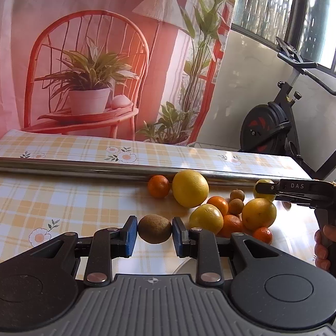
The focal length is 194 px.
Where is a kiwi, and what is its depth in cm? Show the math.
Location: (154, 228)
Edge pixels: (154, 214), (154, 244)
Span in pixels = 244 - 214 = 30 px
Physical span: about 2.2 cm
Distance from the camera = focal length * physical span / span in pixels = 194 * 2.2 / 30 = 14.2 cm
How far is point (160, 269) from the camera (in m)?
0.21
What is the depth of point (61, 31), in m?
0.35
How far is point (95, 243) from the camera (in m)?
0.09
